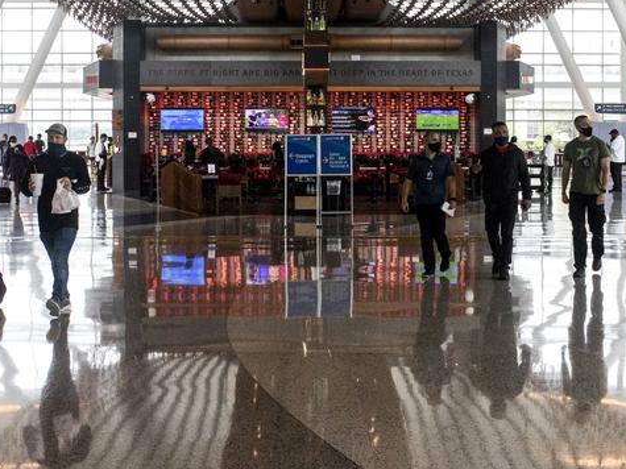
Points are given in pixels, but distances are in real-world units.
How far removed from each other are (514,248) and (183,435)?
1142 centimetres

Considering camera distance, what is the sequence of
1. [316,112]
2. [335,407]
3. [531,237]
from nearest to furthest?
[335,407] < [531,237] < [316,112]

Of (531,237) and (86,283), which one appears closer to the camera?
(86,283)

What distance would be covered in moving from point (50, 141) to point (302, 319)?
103 inches

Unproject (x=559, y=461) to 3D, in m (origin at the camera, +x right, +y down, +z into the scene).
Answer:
(1.05, 0.97, 5.22)

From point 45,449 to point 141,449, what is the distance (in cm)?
43

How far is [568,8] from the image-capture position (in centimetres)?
6709

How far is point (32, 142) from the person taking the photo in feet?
121

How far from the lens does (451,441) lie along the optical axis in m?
5.59

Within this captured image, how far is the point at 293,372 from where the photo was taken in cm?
737

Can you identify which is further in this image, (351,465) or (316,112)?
(316,112)

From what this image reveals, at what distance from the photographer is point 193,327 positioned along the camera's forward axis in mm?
9228

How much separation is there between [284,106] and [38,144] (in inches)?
308

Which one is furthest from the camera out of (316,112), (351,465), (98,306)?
(316,112)

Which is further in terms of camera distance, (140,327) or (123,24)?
(123,24)

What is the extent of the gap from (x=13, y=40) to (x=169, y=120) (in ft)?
111

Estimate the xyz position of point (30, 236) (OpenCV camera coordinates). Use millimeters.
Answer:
(-4177, 29, 18311)

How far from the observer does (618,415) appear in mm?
6114

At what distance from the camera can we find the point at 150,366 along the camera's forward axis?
753cm

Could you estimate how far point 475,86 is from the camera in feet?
122

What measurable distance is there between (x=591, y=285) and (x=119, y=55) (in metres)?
28.1

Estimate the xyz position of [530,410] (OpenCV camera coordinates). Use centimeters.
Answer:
(111, 89, 624)

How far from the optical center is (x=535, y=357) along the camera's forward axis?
307 inches
